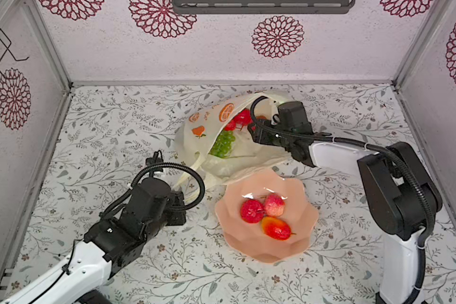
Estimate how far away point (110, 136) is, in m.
1.095
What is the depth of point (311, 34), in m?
1.140
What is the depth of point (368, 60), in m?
1.226
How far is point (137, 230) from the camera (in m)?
0.616
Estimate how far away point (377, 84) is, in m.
1.243
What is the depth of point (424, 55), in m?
1.152
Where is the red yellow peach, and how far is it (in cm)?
(275, 205), 88.5 cm
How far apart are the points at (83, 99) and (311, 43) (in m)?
0.787
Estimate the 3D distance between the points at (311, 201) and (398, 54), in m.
0.617
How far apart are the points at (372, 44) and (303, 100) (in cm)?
28.6
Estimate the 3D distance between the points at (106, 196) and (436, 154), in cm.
100.9
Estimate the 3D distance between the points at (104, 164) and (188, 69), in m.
0.436
